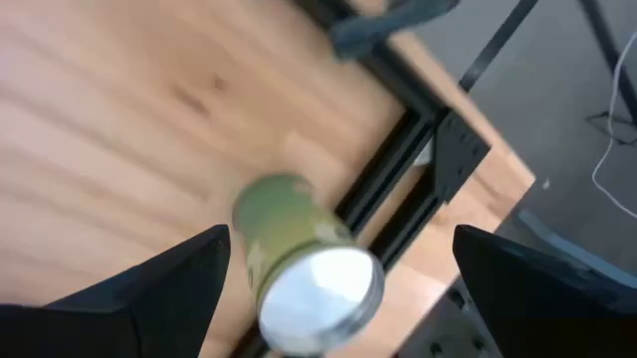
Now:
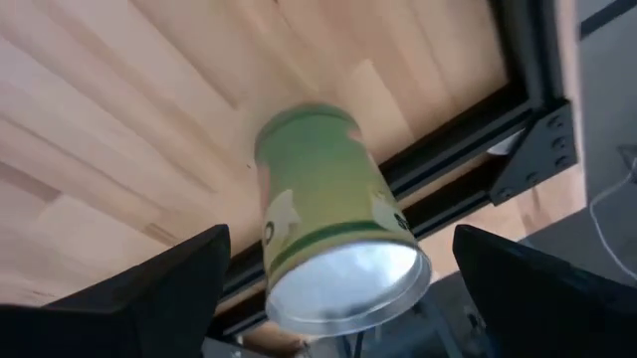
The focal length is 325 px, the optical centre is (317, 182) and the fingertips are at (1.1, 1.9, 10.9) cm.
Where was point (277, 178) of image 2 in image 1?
[250, 234]
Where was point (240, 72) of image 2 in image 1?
[201, 171]
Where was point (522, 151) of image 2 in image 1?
[439, 154]
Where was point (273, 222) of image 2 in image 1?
[251, 267]
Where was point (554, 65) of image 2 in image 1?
[425, 88]
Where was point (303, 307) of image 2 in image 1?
[296, 329]
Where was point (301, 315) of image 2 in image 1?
[297, 334]
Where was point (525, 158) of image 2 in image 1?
[446, 158]
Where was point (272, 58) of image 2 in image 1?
[218, 153]
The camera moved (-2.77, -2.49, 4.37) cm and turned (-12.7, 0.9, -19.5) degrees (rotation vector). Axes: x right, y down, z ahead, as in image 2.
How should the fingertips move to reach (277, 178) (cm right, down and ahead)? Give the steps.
Same point in image 1: (250, 234)
Lens distortion: small
Without the rotation = (250, 234) rotated by (12.7, -0.9, 19.5) degrees = (244, 137)
Shift in y = 137 - 178 = -41 px
Pixels from centre = 137 - 182 = -45 px
Depth = (focal length * move down - pixels from centre * move ahead) / shift = (325 * (-2.49) - (-45) * 4.37) / (-41) = (-809.25 - (-196.65)) / (-41) = -612.6 / (-41) = 14.9 cm
Right of the camera = (x - centre x) * depth / focal length = (277 - 317) * 14.9 / 325 = -1.8 cm
Down from the camera = (y - centre y) * depth / focal length = (178 - 182) * 14.9 / 325 = -0.2 cm
From the fingertips = (right, down, depth) - fingertips = (-1.8, -0.2, 14.9) - (1.1, 1.9, 10.9) = (-2.9, -2.1, 4.0) cm
Between the fingers? no
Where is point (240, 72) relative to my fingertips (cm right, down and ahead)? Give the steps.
Same point in image 1: (201, 171)
Lens distortion: small
Without the rotation = (201, 171) rotated by (12.7, -0.9, 19.5) degrees = (213, 56)
Shift in x = 213 - 240 = -27 px
Pixels from centre = 213 - 317 = -104 px
Depth = (focal length * move right - pixels from centre * move ahead) / shift = (325 * (-2.77) - (-104) * 4.37) / (-27) = (-900.25 - (-454.48)) / (-27) = -445.77 / (-27) = 16.5 cm
Right of the camera = (x - centre x) * depth / focal length = (240 - 317) * 16.5 / 325 = -3.9 cm
Down from the camera = (y - centre y) * depth / focal length = (72 - 182) * 16.5 / 325 = -5.6 cm
From the fingertips = (right, down, depth) - fingertips = (-3.9, -5.6, 16.5) - (1.1, 1.9, 10.9) = (-5.0, -7.5, 5.6) cm
Between the fingers? no
